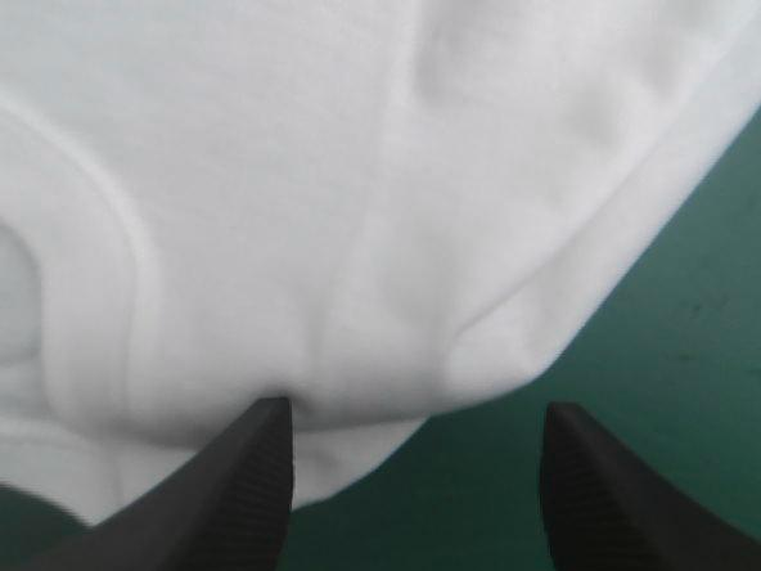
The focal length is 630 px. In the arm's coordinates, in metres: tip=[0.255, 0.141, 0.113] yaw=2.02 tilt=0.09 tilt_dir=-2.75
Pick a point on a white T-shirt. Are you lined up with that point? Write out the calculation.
White T-shirt: at (361, 208)
Where the gripper would land: (415, 393)
Gap right in the image ≈ -0.012 m
Gap up in the image ≈ 0.041 m
Image right, in the arm's axes = (cos(yaw), sin(yaw)) = (cos(2.02), sin(2.02)) = (-0.434, 0.901)
Image up, in the arm's axes = (-sin(yaw), cos(yaw)) = (-0.901, -0.434)
Move = gap right · image right + gap up · image up = -0.012 · (-0.434, 0.901) + 0.041 · (-0.901, -0.434) = (-0.032, -0.029) m
New position = tip + move = (0.255, 0.141) + (-0.032, -0.029) = (0.223, 0.112) m
Distance to move = √((-0.032)² + (-0.029)²) = 0.043 m
Lined up (within 0.02 m)? 0.043 ≥ 0.02, so no
